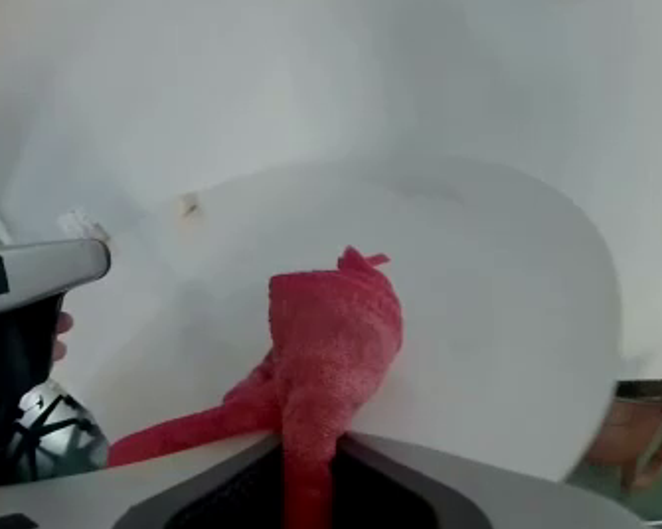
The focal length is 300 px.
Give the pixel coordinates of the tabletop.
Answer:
[500,265]

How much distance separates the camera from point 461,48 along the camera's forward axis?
37.5 centimetres

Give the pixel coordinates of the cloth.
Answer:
[334, 338]

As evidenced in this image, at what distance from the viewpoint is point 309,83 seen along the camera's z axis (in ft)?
1.601

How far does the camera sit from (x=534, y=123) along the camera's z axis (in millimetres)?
397

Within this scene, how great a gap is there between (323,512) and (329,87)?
1.839 feet

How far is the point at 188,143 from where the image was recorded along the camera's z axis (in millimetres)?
655

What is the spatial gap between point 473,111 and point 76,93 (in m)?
1.061

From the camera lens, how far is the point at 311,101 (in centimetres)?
50.6

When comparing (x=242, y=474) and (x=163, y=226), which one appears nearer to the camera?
(x=242, y=474)

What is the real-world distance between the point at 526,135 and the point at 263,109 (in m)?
0.473

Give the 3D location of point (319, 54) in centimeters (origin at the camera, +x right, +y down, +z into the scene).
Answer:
(-1.8, -35.8, 45.0)

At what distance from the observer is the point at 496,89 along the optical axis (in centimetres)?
39.1

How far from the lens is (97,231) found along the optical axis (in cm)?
74.0

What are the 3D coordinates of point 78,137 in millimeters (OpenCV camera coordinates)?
(-842, -440, 775)

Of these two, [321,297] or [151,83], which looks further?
[151,83]

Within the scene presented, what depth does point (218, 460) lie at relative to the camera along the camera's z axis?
0.232ft

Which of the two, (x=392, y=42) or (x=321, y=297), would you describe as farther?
(x=392, y=42)

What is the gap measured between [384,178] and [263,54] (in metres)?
0.341
